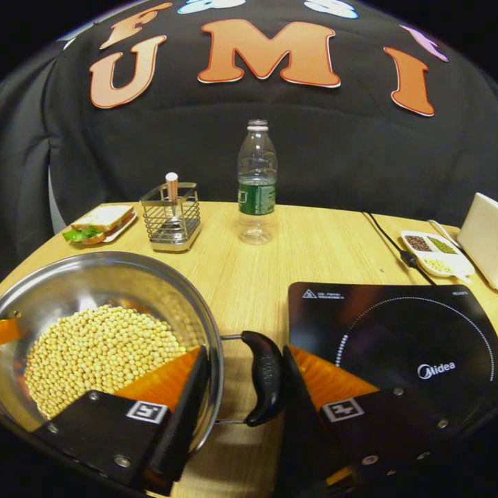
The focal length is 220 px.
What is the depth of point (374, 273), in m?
0.313
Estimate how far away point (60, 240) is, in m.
0.402
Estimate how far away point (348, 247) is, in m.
0.377
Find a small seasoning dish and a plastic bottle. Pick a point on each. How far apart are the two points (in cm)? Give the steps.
Small seasoning dish: at (424, 246), depth ≈ 34.8 cm
Plastic bottle: at (258, 161), depth ≈ 30.4 cm
Gap across the image ≈ 38.3 cm
Depth gap = 34.8 − 30.4 = 4.4 cm
Straight-line distance = √(gap across the image² + depth gap²) = √(38.3² + 4.4²) = 38.6 cm
